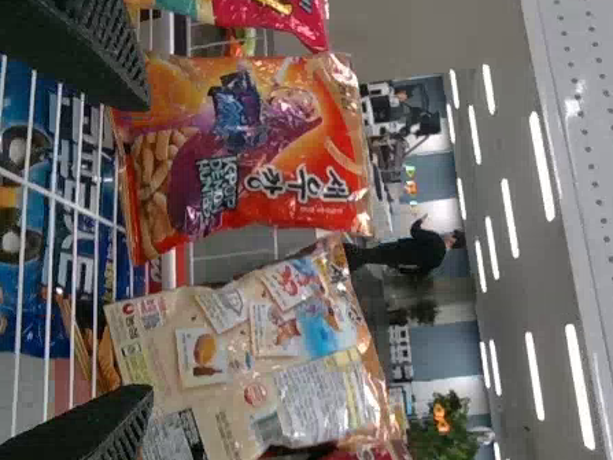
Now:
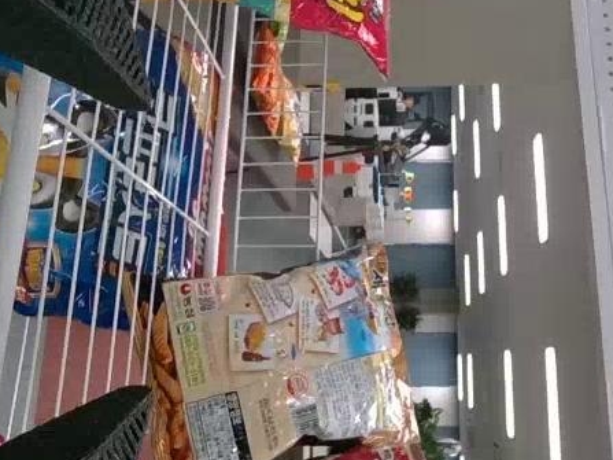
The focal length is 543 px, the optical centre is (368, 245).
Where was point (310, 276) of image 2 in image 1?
[260, 279]
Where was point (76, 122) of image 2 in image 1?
[7, 150]
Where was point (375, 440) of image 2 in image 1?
[352, 441]
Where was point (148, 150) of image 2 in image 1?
[88, 170]
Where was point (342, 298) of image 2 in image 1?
[296, 298]
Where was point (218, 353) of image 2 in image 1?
[167, 371]
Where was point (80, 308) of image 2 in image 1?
[28, 341]
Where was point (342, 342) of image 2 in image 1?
[300, 344]
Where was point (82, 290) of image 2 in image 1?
[29, 322]
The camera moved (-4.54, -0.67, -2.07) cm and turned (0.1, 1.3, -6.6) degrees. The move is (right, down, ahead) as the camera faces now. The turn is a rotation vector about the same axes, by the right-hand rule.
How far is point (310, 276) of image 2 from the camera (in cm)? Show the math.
Match in image 1: (260, 279)
Lens distortion: small
Without the rotation = (260, 279) rotated by (-0.1, -1.3, 6.6) degrees = (244, 267)
Shift in x = 244 - 310 = -66 px
Pixels from centre = 244 - 368 = -124 px
Depth = (focal length * move right - pixels from centre * move ahead) / shift = (543 * (-4.54) - (-124) * (-2.07)) / (-66) = (-2465.22 - 256.68) / (-66) = -2721.9 / (-66) = 41.2 cm
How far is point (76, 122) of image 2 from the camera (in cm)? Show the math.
Match in image 1: (7, 150)
Lens distortion: small
Without the rotation = (7, 150) rotated by (-0.1, -1.3, 6.6) degrees = (3, 107)
Shift in x = 3 - 76 = -73 px
Pixels from centre = 3 - 368 = -365 px
Depth = (focal length * move right - pixels from centre * move ahead) / shift = (543 * (-4.54) - (-365) * (-2.07)) / (-73) = (-2465.22 - 755.55) / (-73) = -3220.77 / (-73) = 44.1 cm
